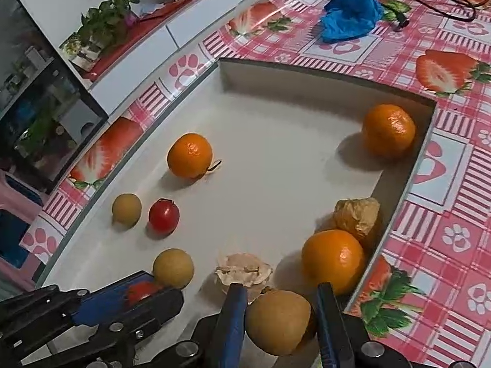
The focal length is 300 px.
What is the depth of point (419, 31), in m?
0.273
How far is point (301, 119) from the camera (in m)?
0.237
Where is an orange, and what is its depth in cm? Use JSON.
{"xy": [331, 259], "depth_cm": 14.2}
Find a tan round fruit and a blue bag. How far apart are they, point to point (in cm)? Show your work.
Tan round fruit: at (277, 322), depth ≈ 10.1 cm
Blue bag: at (348, 13), depth ≈ 30.2 cm
Difference across the image ≈ 29.2 cm
Depth difference = 30.2 - 10.1 = 20.1 cm
Straight-line distance = sqrt(difference across the image^2 + depth difference^2) = sqrt(29.2^2 + 20.1^2) = 35.4 cm
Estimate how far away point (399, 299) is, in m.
0.154
